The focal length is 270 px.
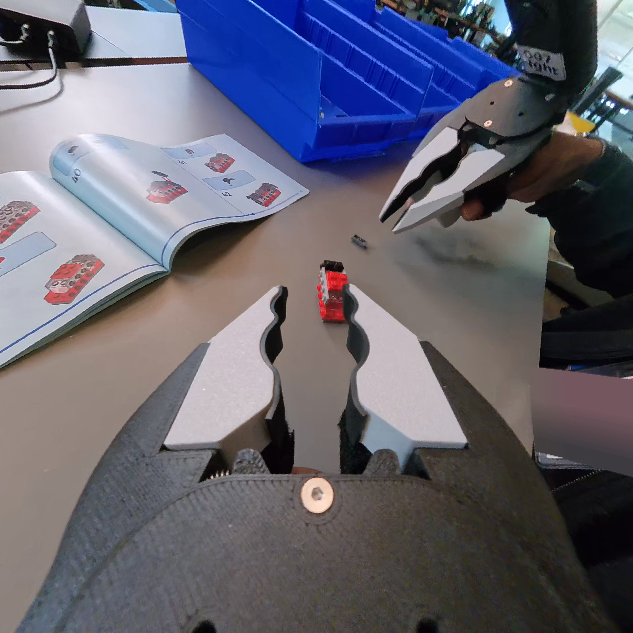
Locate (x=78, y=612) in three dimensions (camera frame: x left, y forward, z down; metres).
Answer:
(0.034, 0.038, 0.042)

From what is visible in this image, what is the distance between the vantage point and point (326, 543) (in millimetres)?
44

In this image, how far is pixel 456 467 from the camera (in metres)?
0.058

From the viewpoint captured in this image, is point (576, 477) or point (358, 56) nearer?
point (576, 477)

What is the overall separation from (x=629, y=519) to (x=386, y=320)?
18.8cm

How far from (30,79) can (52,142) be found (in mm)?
113

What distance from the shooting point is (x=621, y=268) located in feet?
0.842

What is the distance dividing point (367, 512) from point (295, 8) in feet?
2.149

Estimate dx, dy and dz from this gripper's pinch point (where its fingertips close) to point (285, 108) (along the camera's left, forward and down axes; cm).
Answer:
(3.5, 14.2, -21.4)

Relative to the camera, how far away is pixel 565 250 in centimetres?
28.1

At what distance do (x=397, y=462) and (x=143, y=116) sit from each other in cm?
39.5

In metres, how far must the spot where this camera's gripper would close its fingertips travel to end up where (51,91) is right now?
0.354

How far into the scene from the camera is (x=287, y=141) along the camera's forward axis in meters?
0.318

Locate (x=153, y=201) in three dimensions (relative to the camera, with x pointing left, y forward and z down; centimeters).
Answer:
(11.6, 18.9, -8.2)

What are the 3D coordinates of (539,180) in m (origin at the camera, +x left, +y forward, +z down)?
(-0.205, 0.244, -0.125)

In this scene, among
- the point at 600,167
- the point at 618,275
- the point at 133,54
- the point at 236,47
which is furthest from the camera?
the point at 133,54

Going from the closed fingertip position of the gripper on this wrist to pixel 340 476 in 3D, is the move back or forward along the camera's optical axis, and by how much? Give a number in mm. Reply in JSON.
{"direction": "back", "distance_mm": 99}

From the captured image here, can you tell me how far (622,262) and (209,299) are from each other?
375 millimetres

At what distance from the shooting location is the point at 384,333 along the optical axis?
3.86 inches

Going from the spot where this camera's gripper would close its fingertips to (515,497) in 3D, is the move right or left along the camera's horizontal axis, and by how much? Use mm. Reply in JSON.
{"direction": "right", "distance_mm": 40}

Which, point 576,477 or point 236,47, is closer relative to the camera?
point 576,477

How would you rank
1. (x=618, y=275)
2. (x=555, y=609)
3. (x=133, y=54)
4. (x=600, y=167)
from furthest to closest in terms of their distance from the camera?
(x=133, y=54)
(x=618, y=275)
(x=600, y=167)
(x=555, y=609)

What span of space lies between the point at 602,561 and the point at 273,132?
1.506 feet

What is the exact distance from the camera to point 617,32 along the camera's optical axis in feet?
13.477

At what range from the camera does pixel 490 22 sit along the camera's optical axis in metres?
4.149

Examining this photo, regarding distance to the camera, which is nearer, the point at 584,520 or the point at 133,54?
the point at 584,520

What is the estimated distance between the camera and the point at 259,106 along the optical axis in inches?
12.76
